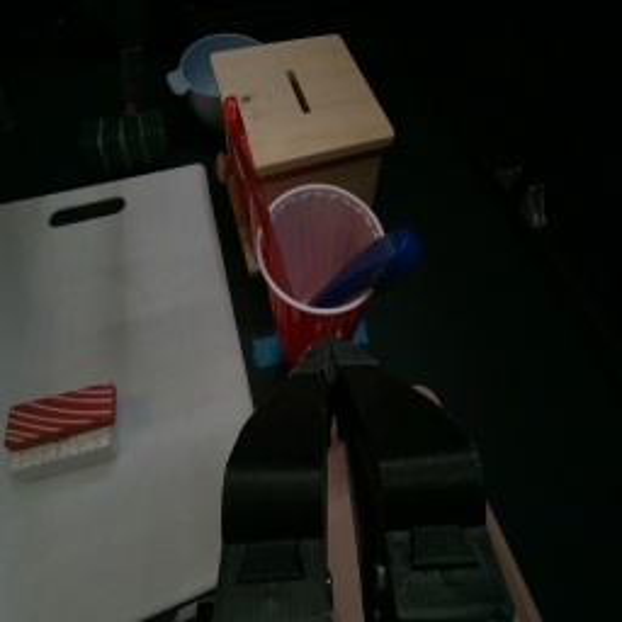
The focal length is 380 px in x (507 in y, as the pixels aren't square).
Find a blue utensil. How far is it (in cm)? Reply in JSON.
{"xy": [394, 256], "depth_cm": 22.3}
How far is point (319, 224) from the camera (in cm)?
32.8
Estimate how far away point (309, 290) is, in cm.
36.2
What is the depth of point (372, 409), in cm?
9.2
